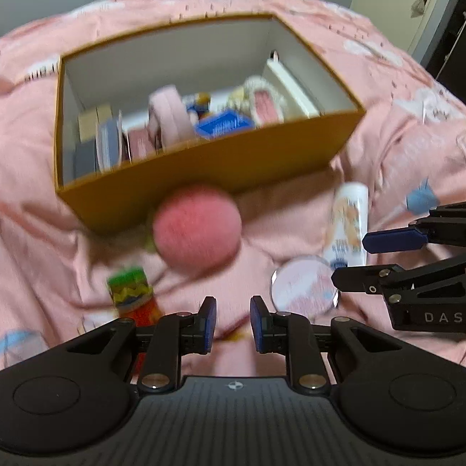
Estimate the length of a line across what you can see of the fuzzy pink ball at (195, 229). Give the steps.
Real size ≈ 7.8 cm
Edges: (155, 247), (238, 212)
Size in pixels = sqrt((238 - 155)^2 + (247 - 212)^2) = 90 px
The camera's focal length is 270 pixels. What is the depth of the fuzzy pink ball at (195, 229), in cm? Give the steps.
Depth = focal length * real size / size in pixels = 270 * 7.8 / 90 = 23.4 cm
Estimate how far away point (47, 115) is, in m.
0.244
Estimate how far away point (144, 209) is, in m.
0.238
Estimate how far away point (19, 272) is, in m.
0.149
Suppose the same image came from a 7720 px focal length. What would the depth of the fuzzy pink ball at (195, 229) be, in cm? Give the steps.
Depth = focal length * real size / size in pixels = 7720 * 7.8 / 90 = 669.1 cm
